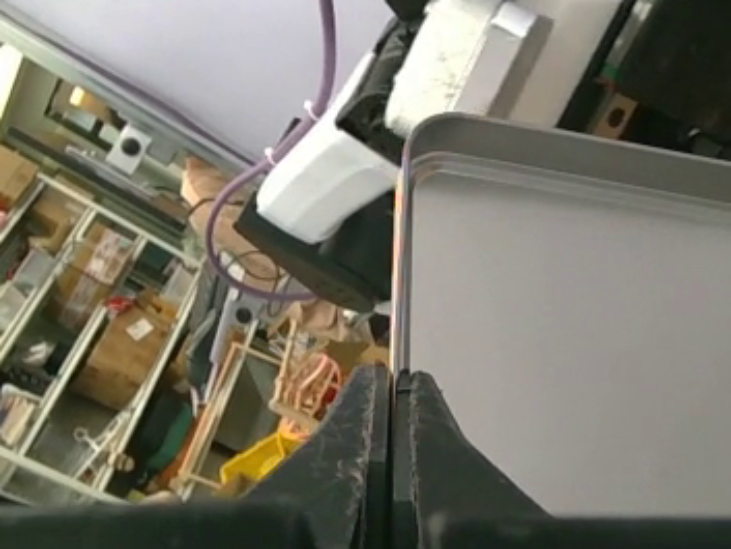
**Question:** For this image, determine the depth of point (90, 289).
(A) 16.909 metres
(B) 4.093 metres
(C) 8.319 metres
(D) 2.014 metres
**Answer:** B

**Question:** Taking 0.49 metres as the threshold, is point (640, 71) beyond it from the camera?
(A) No
(B) Yes
**Answer:** A

**Question:** How far away does point (129, 380) sit from the point where this was shot?
(A) 2.119 metres
(B) 3.973 metres
(C) 0.603 metres
(D) 1.130 metres
**Answer:** B

**Question:** What's the camera's distance to point (682, 100)?
(A) 0.228 metres
(B) 0.136 metres
(C) 0.648 metres
(D) 0.384 metres
**Answer:** A

**Question:** From where the camera stands, is point (524, 506) or point (721, 79) closer?
(A) point (524, 506)
(B) point (721, 79)
**Answer:** A

**Question:** I'd like the distance from the camera to point (587, 545).
(A) 0.080 metres
(B) 0.033 metres
(C) 0.051 metres
**Answer:** B

